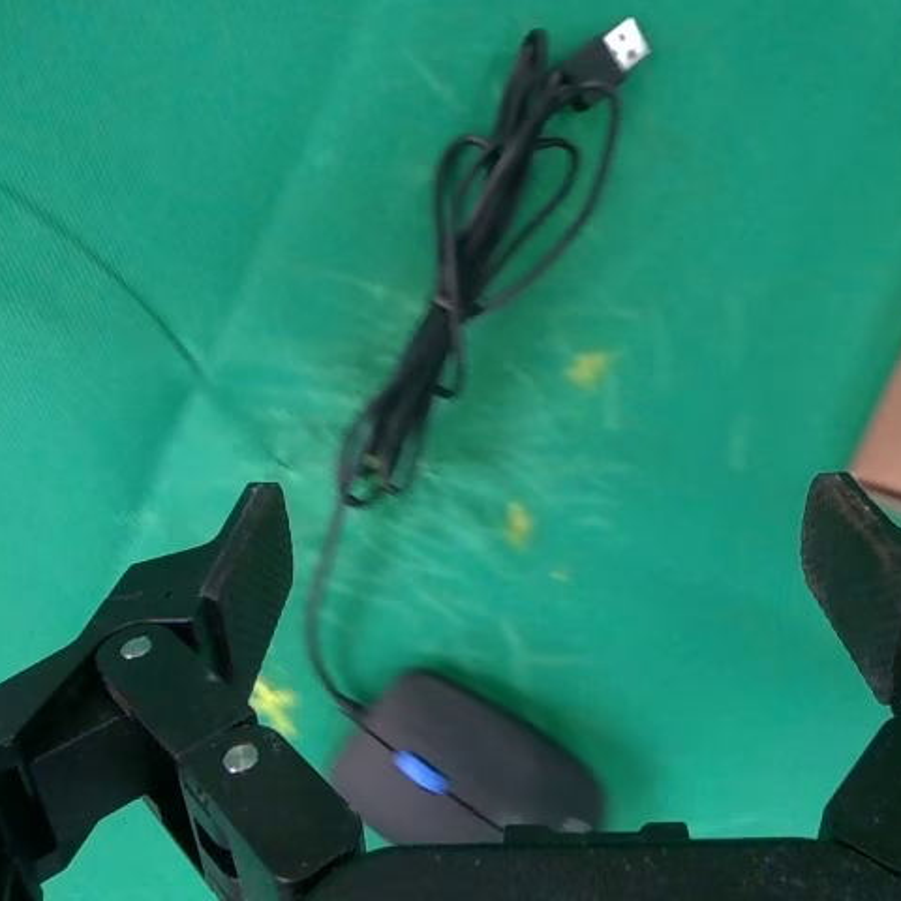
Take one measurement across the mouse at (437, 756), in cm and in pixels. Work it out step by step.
Physical size ≈ 8.8 cm
Edges: (338, 756), (571, 756)
Size in pixels = 571 − 338 = 233 px
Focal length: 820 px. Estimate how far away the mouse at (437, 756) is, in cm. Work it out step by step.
Depth = focal length × physical size / size in pixels = 820 × 8.8 / 233 = 31.0 cm
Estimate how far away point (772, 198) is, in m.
0.294
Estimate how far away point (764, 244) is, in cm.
29.7
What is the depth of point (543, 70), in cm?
25.2
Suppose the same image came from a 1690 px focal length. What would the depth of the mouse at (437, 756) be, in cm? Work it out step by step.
Depth = focal length × physical size / size in pixels = 1690 × 8.8 / 233 = 63.8 cm
